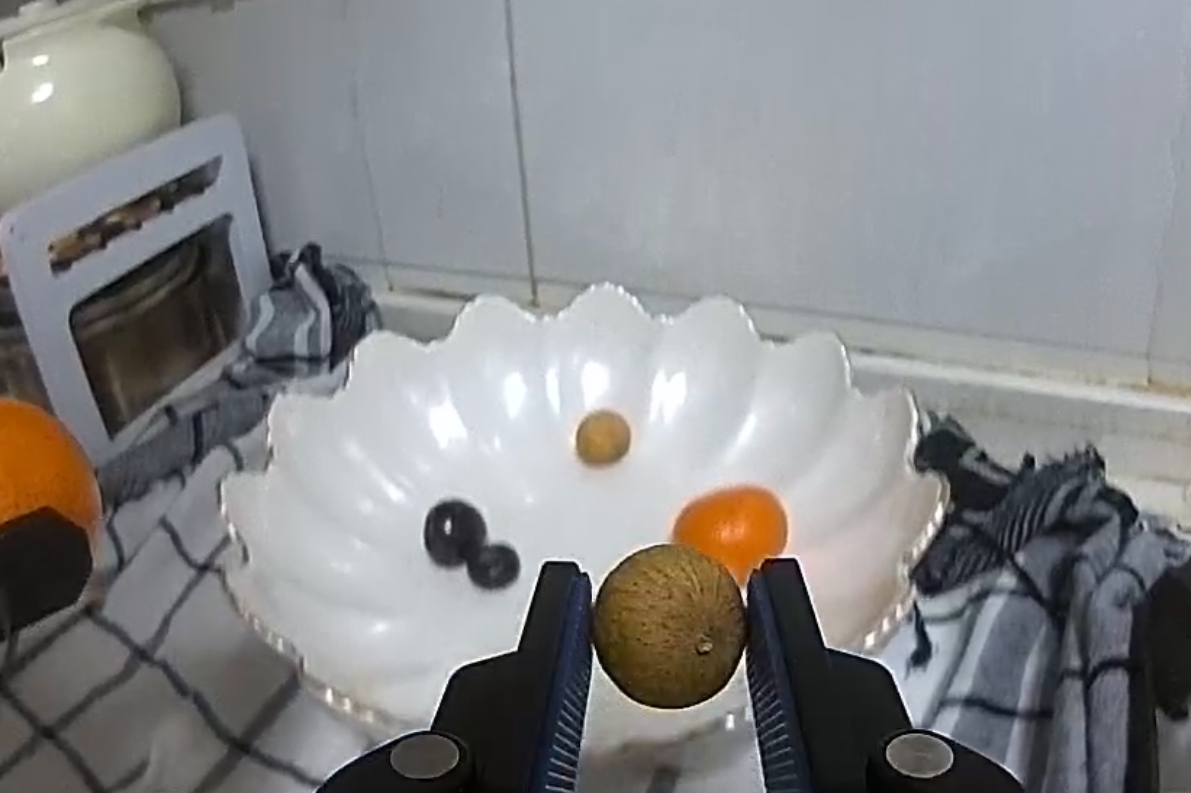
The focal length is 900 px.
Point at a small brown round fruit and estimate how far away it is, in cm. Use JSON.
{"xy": [666, 619], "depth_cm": 11.3}
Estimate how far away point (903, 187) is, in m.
0.41
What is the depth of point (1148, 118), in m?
0.36
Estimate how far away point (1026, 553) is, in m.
0.35
